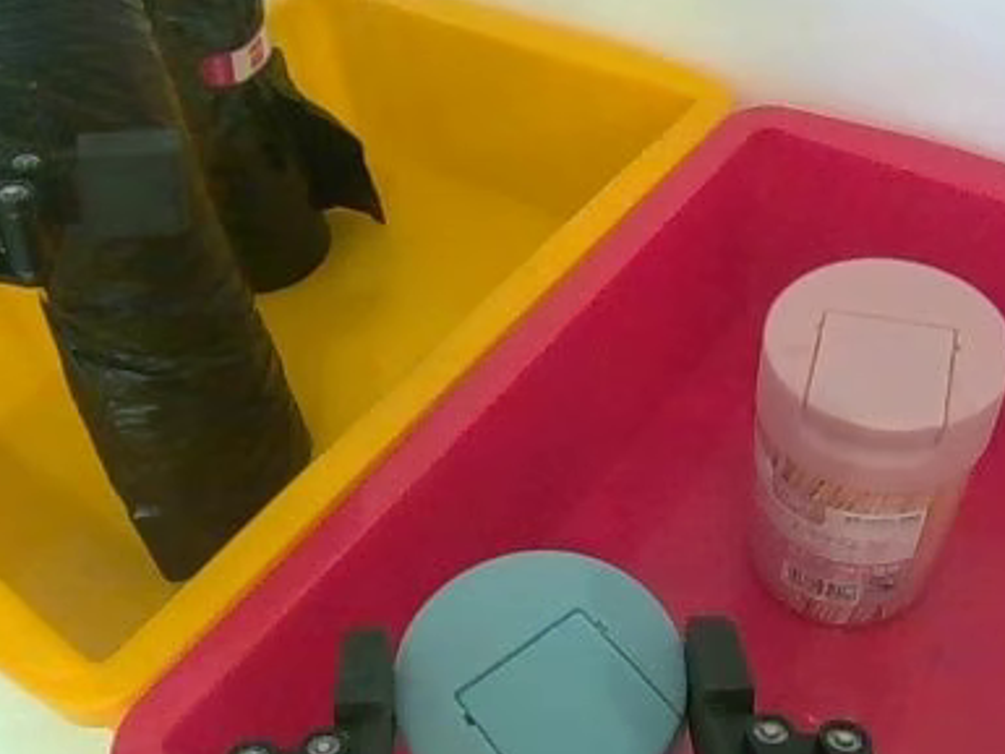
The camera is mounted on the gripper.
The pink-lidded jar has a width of 45 mm.
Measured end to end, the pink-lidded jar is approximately 88 mm.
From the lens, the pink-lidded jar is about 207 mm away.
